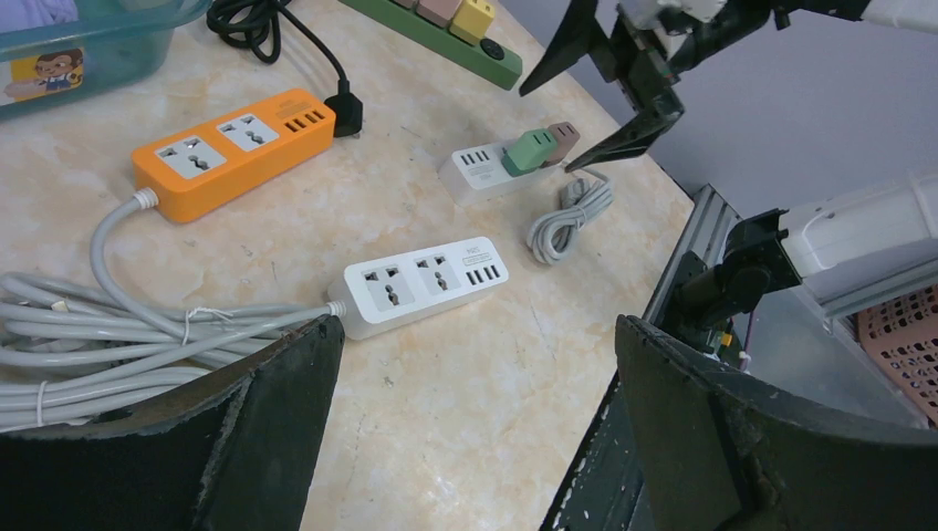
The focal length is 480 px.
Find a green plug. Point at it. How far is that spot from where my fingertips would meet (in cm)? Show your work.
Where the fingertips would meet: at (476, 327), depth ≈ 14.9 cm
Green plug: at (529, 152), depth ≈ 49.0 cm
Ahead = object depth - fingertip depth = 49.0 - 14.9 = 34.1 cm
Right of the fingertips ≈ 5.4 cm
Down from the fingertips ≈ -13.6 cm
Straight-line distance = sqrt(ahead^2 + right^2 + down^2) = sqrt(34.1^2 + 5.4^2 + (-13.6)^2) = 37.1 cm
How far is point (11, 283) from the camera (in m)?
0.248
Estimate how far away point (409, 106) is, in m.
0.531
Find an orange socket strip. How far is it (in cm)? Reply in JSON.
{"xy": [200, 166], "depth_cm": 33.8}
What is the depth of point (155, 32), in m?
0.319
